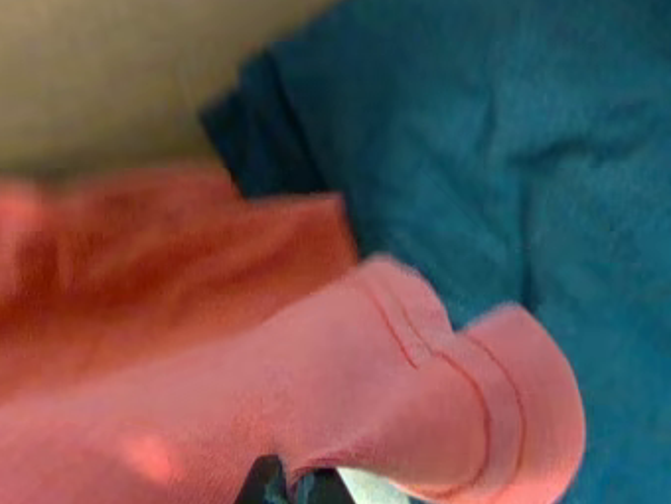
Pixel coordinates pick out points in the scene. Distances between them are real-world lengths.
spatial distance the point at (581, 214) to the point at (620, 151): 4cm
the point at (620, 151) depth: 38cm
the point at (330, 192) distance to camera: 41cm
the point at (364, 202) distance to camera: 41cm
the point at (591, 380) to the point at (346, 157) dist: 20cm
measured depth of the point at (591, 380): 37cm
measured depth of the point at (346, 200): 41cm
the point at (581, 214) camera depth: 38cm
